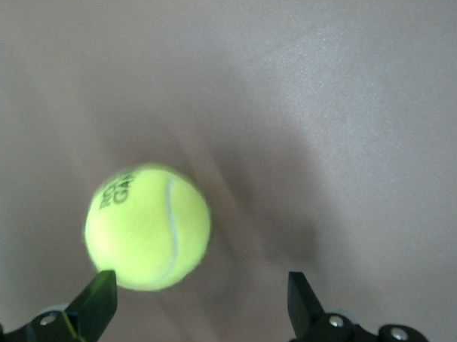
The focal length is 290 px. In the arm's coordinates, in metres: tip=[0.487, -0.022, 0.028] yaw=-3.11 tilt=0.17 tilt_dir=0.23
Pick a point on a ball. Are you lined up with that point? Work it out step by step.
Ball: pixel (148, 224)
Where the gripper would land: (215, 255)
Error right in the image ≈ -0.024 m
Error up in the image ≈ 0.038 m
Image right, in the arm's axes = (cos(yaw), sin(yaw)) = (cos(-3.11), sin(-3.11)) = (-1.000, -0.032)
Image up, in the arm's axes = (-sin(yaw), cos(yaw)) = (0.032, -1.000)
Move = error right * image right + error up * image up = -0.024 * (-1.000, -0.032) + 0.038 * (0.032, -1.000) = (0.025, -0.037) m
Goal = tip + move = (0.487, -0.022) + (0.025, -0.037) = (0.512, -0.059) m
Length of the move = sqrt(0.025^2 + (-0.037)^2) = 0.045 m
Lined up (within 0.02 m)? 0.045 >= 0.02, so no
